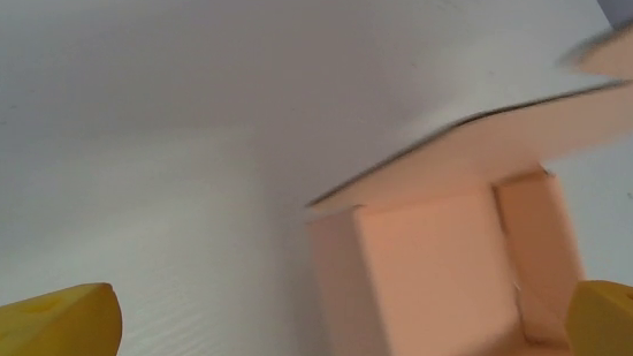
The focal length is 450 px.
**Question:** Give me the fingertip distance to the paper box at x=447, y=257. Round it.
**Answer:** approximately 6 in

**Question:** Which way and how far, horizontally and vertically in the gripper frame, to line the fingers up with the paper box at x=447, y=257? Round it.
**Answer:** right: 2 in, down: 4 in

